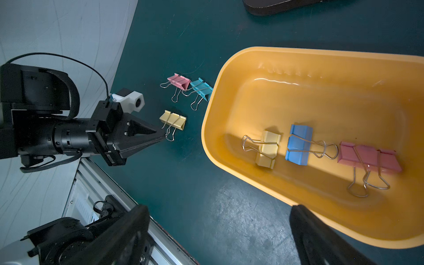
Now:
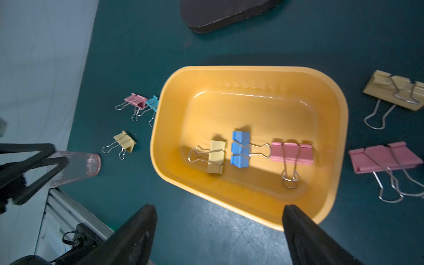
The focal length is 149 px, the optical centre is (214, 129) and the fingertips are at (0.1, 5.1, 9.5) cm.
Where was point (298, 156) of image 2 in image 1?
[376, 163]
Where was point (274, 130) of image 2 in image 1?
[344, 129]
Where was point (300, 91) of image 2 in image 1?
[387, 88]
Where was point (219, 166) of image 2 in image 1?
[271, 160]
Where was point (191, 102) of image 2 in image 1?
[243, 88]
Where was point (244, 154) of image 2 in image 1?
[305, 151]
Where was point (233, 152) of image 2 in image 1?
[290, 147]
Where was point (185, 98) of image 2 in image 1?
[239, 82]
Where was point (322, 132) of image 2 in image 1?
[414, 139]
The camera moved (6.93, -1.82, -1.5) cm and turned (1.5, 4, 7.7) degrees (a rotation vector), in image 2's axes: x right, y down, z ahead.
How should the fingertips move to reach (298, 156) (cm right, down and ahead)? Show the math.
In image 1: (376, 163)
Lens distortion: small
Without the rotation = (376, 163) rotated by (-1.5, -4, -7.7) degrees = (359, 145)
Parallax in x = 359 − 298 = 61 px
Pixels from centre = 359 − 214 = 145 px
Depth = (focal length × move right − pixels from centre × move ahead) / parallax = (149 × 6.93 − 145 × (-1.5)) / 61 = (1032.57 − (-217.5)) / 61 = 1250.07 / 61 = 20.5 cm
Right of the camera ≈ 11.4 cm
Down from the camera ≈ 3.5 cm
From the fingertips = (right, down, depth) − fingertips = (11.4, 3.5, 20.5) − (0.1, 5.1, 9.5) = (11.3, -1.6, 11.0) cm
Between the fingers? no
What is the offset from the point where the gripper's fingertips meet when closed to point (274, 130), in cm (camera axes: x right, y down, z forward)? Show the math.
In image 1: (344, 129)
Lens distortion: small
Without the rotation = (344, 129) rotated by (-1.5, -4, -7.7) degrees = (326, 117)
Parallax in x = 326 − 274 = 52 px
Pixels from centre = 326 − 214 = 112 px
Depth = (focal length × move right − pixels from centre × move ahead) / parallax = (149 × 6.93 − 112 × (-1.5)) / 52 = (1032.57 − (-168)) / 52 = 1200.57 / 52 = 23.1 cm
Right of the camera = (x − centre x) × depth / focal length = (274 − 214) × 23.1 / 149 = 9.3 cm
Down from the camera = (y − centre y) × depth / focal length = (130 − 129) × 23.1 / 149 = 0.2 cm
From the fingertips = (right, down, depth) − fingertips = (9.3, 0.2, 23.1) − (0.1, 5.1, 9.5) = (9.2, -4.9, 13.6) cm
Between the fingers? no
